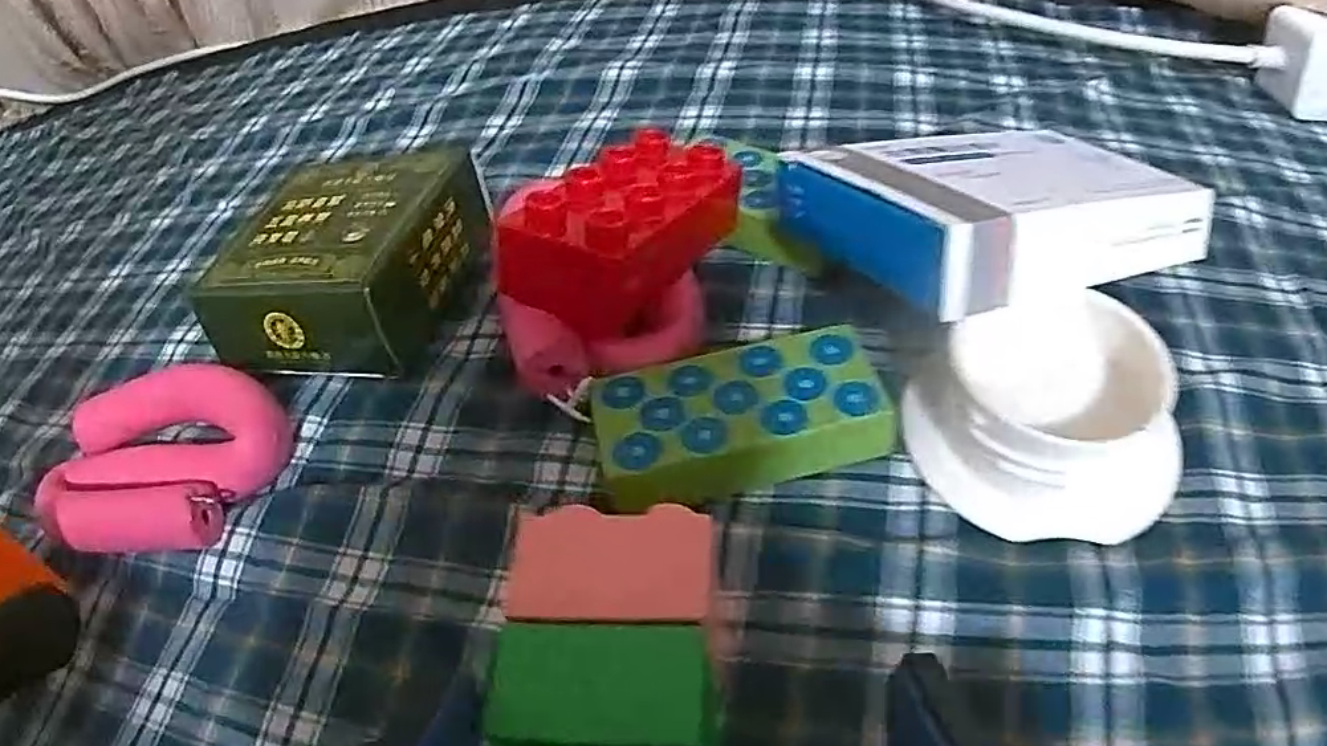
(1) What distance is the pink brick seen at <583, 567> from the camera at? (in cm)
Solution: roughly 12.5 cm
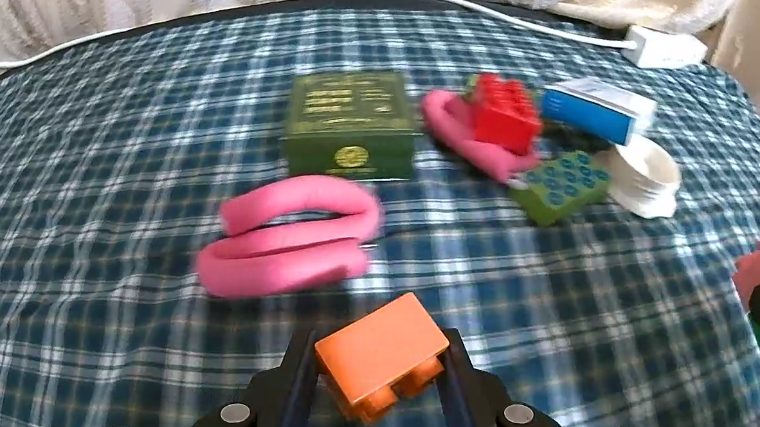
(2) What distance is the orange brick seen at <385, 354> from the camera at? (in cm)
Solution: roughly 9.8 cm
